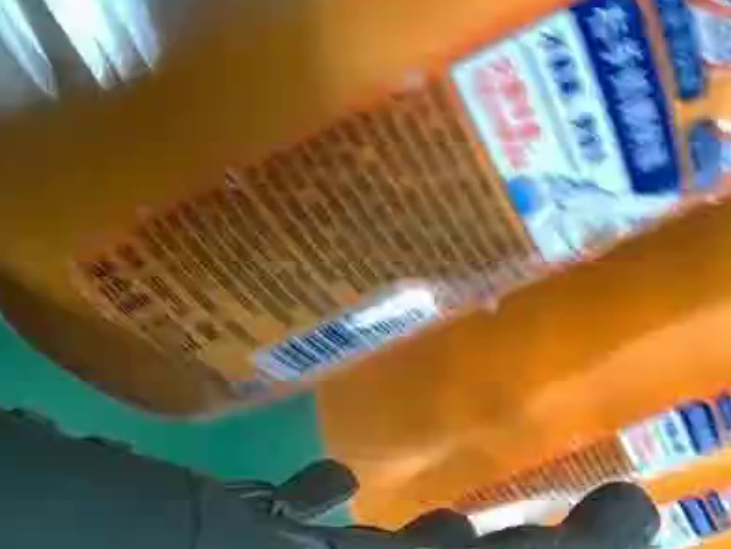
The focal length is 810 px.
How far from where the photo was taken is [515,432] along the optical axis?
0.691 feet

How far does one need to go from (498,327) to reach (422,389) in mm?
27

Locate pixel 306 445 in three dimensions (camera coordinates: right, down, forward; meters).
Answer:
(-0.023, 0.070, 0.328)

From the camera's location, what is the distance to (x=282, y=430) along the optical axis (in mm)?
316

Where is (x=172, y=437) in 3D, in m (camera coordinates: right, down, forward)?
(-0.073, 0.063, 0.316)

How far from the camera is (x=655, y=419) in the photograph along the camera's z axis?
0.682 feet

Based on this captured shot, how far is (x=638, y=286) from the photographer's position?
203 mm

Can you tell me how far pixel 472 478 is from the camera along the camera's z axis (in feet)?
0.72

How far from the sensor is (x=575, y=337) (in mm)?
206

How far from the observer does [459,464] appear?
0.22 m

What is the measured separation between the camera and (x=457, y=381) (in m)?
0.21

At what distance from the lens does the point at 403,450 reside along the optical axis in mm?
218

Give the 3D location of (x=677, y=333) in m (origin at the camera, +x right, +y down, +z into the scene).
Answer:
(0.080, 0.015, 0.198)
